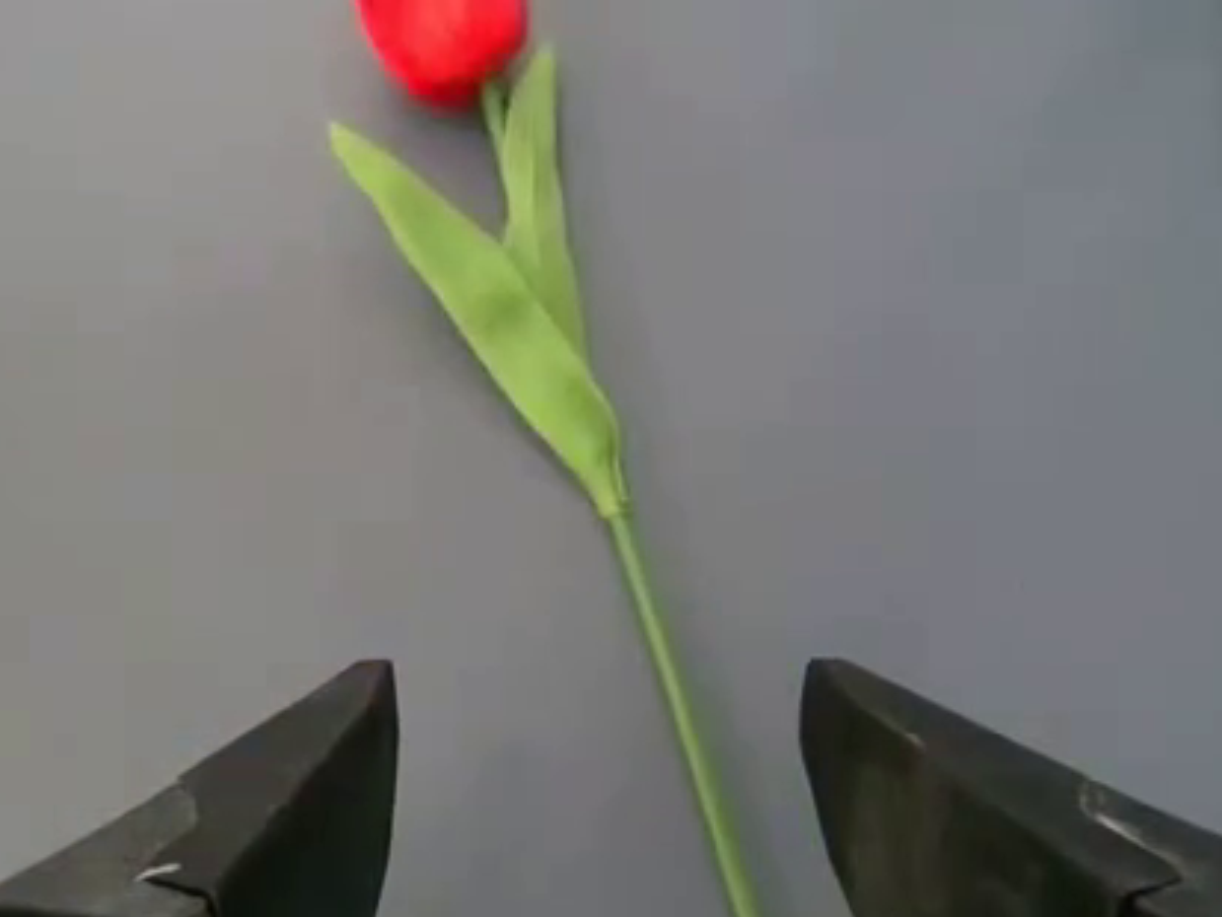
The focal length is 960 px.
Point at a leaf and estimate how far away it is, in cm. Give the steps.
Pixel: (454, 252)
Endpoints: (375, 145), (623, 484)
Span in pixels = √((623 - 375)² + (484 - 145)²) = 420 px
Actual span ≈ 8.7 cm
Depth = focal length × actual span / span in pixels = 960 × 8.7 / 420 = 19.9 cm
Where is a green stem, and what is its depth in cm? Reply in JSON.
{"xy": [684, 714], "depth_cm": 18.6}
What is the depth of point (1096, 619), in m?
0.20
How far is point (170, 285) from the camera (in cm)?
21.1
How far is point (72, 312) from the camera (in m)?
0.21
